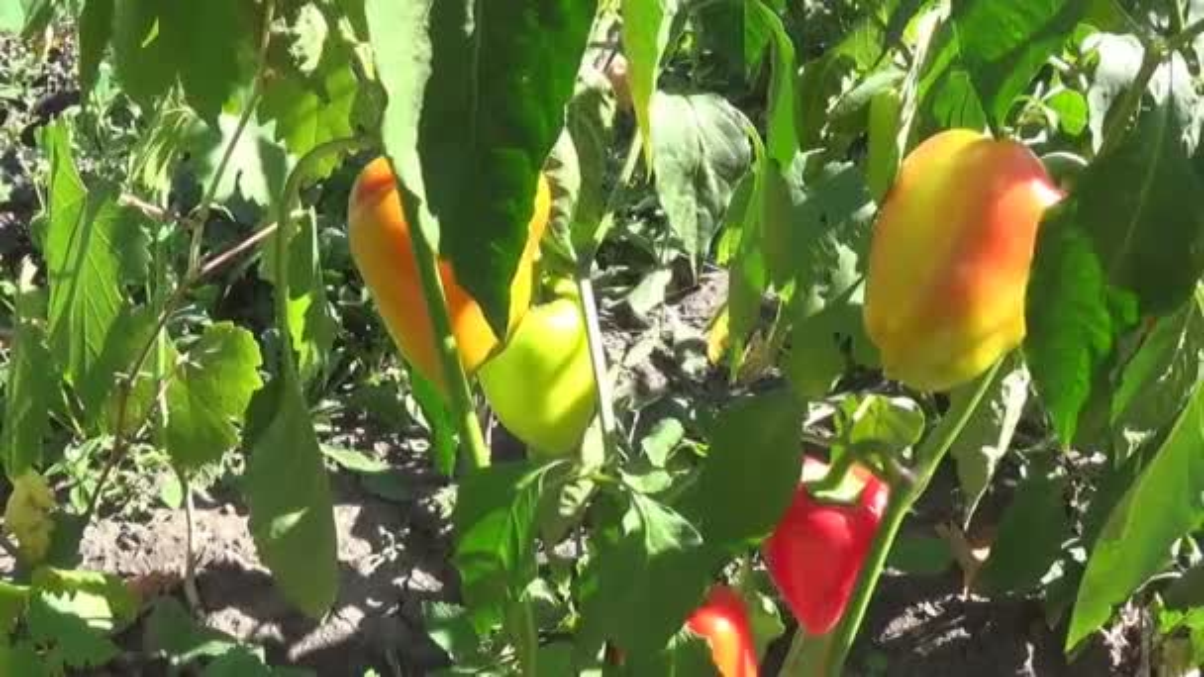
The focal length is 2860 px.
true width of the ripening pepper at (955, 258): 0.06 m
est. length of the ripening pepper at (955, 258): 0.10 m
the green leaf at (86, 262) size along longest axis: 0.12 m
lens-to-ripening pepper at (955, 258) distance: 1.11 m
